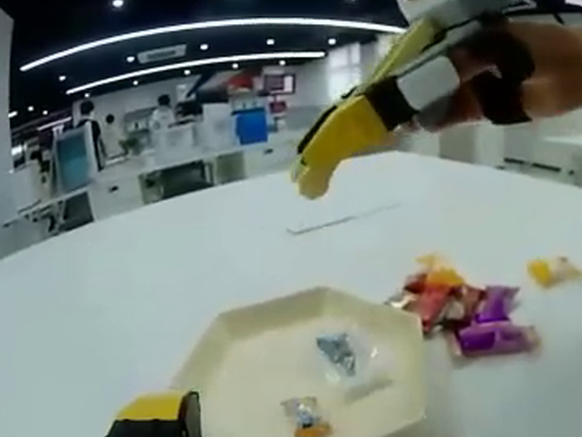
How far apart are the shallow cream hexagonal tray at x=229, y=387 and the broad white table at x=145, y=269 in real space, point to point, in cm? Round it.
36 cm
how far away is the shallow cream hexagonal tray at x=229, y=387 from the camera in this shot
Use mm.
275 mm
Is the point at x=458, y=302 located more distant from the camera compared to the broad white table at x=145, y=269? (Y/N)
N
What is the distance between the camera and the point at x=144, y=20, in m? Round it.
4.31 m
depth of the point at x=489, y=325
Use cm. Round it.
26 cm
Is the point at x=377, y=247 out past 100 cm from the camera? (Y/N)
N
